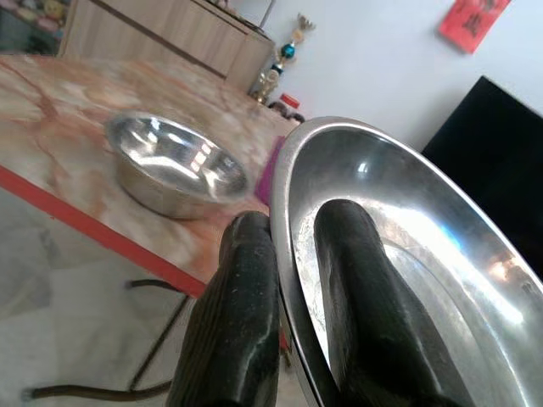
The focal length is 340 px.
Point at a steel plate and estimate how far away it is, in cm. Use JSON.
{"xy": [423, 255], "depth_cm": 19.2}
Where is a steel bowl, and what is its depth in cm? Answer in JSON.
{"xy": [175, 162], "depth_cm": 37.8}
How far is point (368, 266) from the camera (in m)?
0.069
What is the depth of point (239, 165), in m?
0.394
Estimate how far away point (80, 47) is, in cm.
114.1
